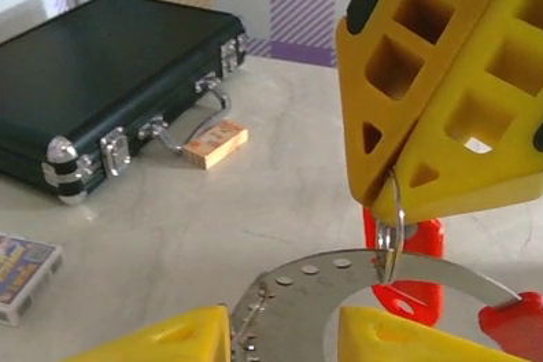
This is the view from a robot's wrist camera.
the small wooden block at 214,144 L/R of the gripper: Left.
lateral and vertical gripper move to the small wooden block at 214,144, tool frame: 2.3 in to the left, then 6.2 in down.
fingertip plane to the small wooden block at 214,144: 14.9 in.
